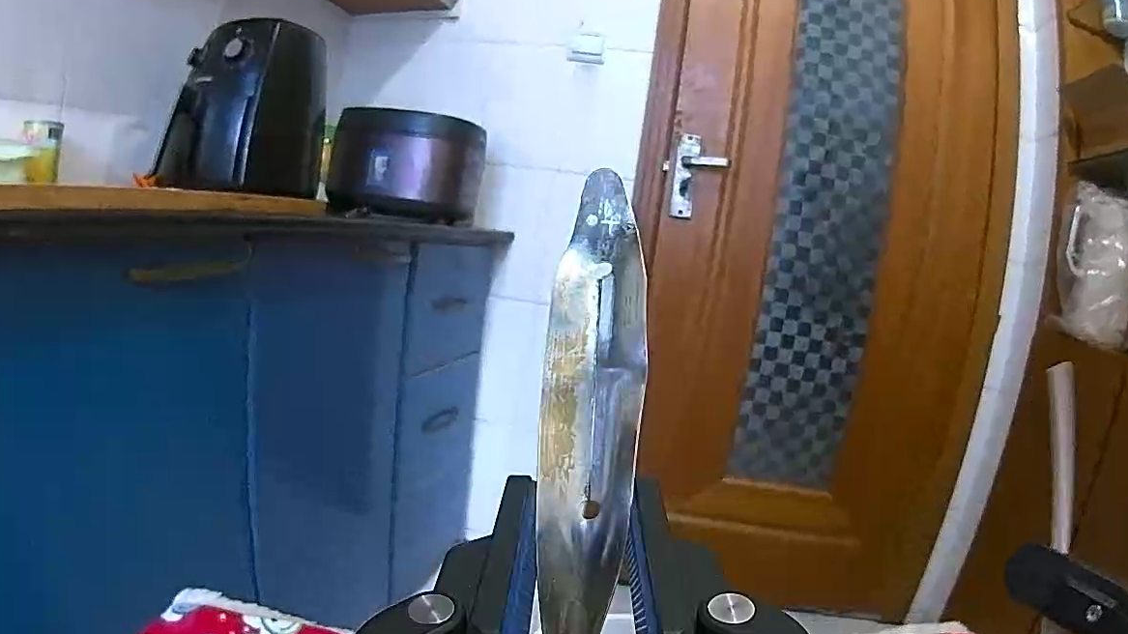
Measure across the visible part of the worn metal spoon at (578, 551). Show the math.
Real span: about 1.6 cm
Edges: (536, 548), (623, 555)
Span in pixels = sqrt((623 - 536)^2 + (555 - 548)^2) = 87 px
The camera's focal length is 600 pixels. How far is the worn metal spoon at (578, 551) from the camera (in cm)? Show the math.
Distance = focal length * real span / span in pixels = 600 * 1.6 / 87 = 11.0 cm
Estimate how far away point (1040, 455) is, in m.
0.89
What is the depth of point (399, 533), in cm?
105.9
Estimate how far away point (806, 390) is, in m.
1.24
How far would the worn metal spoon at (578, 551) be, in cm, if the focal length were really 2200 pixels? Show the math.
Distance = focal length * real span / span in pixels = 2200 * 1.6 / 87 = 40.5 cm
